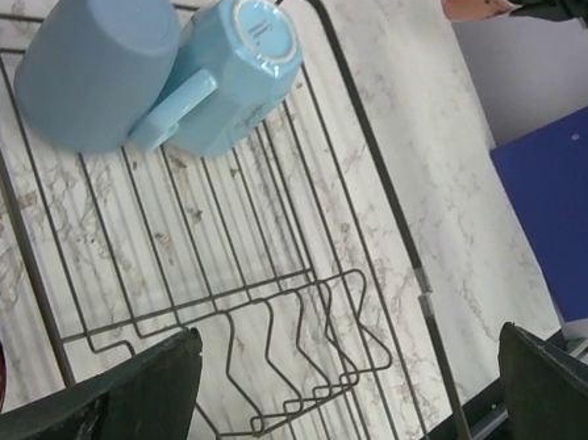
**Looking at this frame, how far are the fingertips from the rack at (249, 247)?
[1] 18.9 cm
[2] 11.5 cm
[3] 30.9 cm**
3

**From the tips of the fingers, how far is it to the light blue mug at (240, 44)?
[1] 10.9 cm
[2] 23.8 cm
[3] 52.0 cm
[4] 5.0 cm**
2

